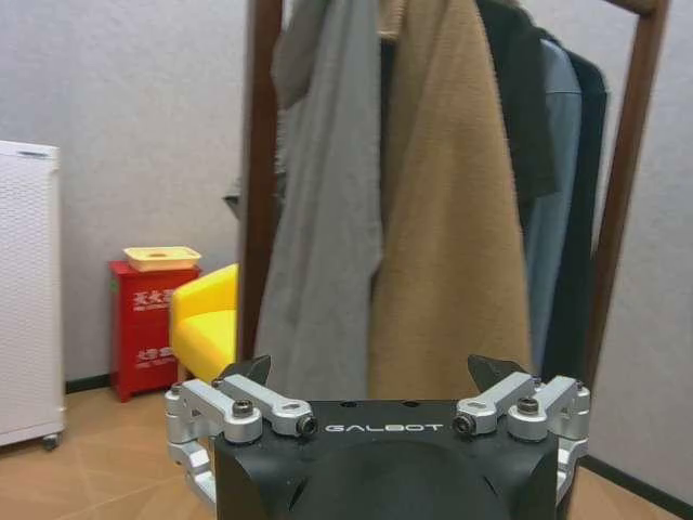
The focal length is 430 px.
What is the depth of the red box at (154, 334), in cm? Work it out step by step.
True size ≈ 52.8 cm
Edge pixels: (154, 272), (154, 389)
Apparent size = 389 - 272 = 117 px
Depth = focal length · true size / apparent size = 430 · 52.8 / 117 = 194.1 cm
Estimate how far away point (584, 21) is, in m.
1.496
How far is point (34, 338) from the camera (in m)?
1.424
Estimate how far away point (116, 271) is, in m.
1.750
